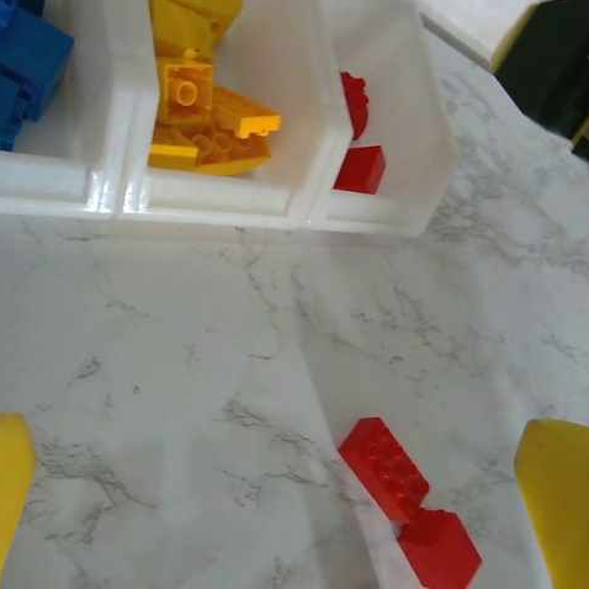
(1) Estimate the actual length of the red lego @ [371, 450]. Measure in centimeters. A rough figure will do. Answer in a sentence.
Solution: The longest visible dimension of the red lego @ [371, 450] is 6 cm.
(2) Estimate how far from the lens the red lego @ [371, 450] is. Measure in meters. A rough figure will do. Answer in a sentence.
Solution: From the viewpoint of this photo, the red lego @ [371, 450] is 0.31 m away.
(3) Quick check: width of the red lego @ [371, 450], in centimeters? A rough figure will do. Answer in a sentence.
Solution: A grasp on the red lego @ [371, 450] requires a jaw opening of about 3 cm.
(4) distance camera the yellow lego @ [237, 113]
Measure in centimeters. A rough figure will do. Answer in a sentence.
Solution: Along the camera's viewing axis, the yellow lego @ [237, 113] is 29 cm out.
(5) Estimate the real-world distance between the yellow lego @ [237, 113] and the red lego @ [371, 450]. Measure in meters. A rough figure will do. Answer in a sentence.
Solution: A string stretched from the yellow lego @ [237, 113] to the red lego @ [371, 450] would measure 0.22 m.
